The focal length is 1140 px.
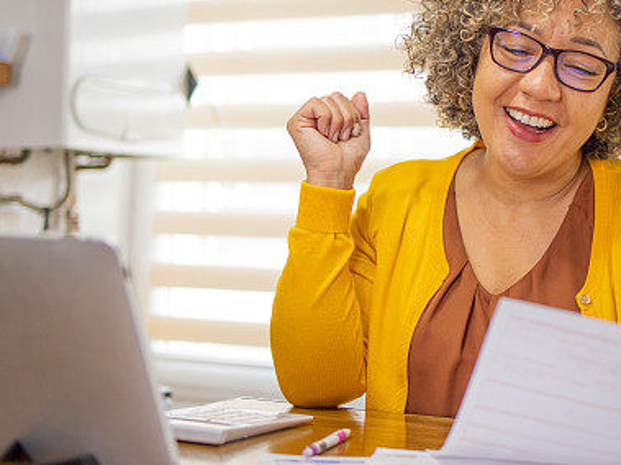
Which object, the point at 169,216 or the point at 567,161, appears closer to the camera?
the point at 567,161

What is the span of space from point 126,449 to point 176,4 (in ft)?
6.96

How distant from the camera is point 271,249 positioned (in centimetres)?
299

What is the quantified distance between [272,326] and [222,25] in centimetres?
163

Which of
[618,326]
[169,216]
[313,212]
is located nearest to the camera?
[618,326]

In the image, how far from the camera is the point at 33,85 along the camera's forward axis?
264cm

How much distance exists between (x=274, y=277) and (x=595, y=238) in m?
1.46

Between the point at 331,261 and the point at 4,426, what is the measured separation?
0.63m

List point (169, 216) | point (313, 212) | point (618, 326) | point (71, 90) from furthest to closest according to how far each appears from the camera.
point (169, 216) > point (71, 90) > point (313, 212) > point (618, 326)

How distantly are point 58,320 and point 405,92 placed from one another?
6.58ft

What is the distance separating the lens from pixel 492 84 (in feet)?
5.42

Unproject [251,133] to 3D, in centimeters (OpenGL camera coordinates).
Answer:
(-16, 26, -304)

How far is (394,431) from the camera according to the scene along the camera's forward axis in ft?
4.26

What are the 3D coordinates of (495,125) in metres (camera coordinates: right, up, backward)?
(0.27, 0.16, -1.66)

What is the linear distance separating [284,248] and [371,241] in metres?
1.24

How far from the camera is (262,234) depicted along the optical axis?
2.95 metres

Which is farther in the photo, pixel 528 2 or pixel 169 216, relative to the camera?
pixel 169 216

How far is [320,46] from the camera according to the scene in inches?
115

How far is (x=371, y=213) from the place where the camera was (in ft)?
5.70

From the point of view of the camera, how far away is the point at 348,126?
5.39ft

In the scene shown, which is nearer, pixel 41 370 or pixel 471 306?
pixel 41 370

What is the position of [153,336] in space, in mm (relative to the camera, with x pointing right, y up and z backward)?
(-424, -281, -3142)

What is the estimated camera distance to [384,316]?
5.43 ft
